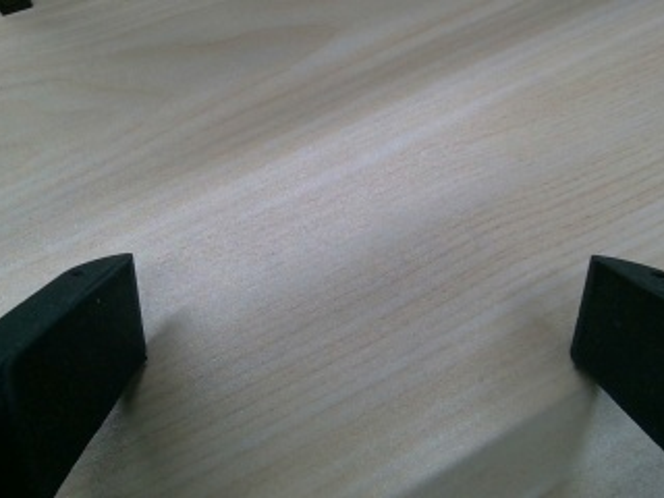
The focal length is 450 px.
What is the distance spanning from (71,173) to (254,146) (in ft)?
0.216

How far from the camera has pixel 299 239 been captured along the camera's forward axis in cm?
14.9

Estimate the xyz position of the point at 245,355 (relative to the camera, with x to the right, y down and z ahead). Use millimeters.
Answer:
(-25, 31, 132)

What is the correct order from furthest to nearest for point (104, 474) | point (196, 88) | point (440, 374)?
point (196, 88)
point (440, 374)
point (104, 474)

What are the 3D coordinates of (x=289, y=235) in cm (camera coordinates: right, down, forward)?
(-1.4, -0.4, 14.9)

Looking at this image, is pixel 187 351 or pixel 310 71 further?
pixel 310 71

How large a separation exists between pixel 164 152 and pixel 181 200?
0.022m

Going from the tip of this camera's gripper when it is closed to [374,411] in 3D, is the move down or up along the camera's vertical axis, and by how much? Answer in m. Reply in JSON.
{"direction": "down", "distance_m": 0.038}

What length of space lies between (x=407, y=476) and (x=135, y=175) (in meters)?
0.130

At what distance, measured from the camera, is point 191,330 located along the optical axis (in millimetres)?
131

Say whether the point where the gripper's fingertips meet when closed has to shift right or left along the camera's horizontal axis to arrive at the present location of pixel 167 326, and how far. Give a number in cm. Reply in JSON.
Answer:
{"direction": "left", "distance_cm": 5.2}

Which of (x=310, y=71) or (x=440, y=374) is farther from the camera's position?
(x=310, y=71)

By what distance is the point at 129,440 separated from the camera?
100 mm

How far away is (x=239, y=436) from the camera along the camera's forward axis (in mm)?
122

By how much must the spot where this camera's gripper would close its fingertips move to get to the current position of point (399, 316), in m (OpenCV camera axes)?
(0.015, 0.013, 0.025)

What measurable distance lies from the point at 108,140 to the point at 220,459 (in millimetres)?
119

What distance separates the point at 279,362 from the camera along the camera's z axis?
131mm

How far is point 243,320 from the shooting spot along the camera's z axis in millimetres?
136

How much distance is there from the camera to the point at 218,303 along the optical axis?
0.453 feet

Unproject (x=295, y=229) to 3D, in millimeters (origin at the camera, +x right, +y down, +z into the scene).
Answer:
(-12, -7, 150)

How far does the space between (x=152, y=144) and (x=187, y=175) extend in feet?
0.066

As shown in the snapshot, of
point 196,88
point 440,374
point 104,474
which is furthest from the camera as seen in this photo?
point 196,88

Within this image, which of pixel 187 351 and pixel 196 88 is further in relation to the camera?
pixel 196 88

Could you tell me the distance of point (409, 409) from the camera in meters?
0.128

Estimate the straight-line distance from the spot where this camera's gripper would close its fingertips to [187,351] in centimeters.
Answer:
5.1

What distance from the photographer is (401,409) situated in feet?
0.419

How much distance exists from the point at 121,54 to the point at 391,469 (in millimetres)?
184
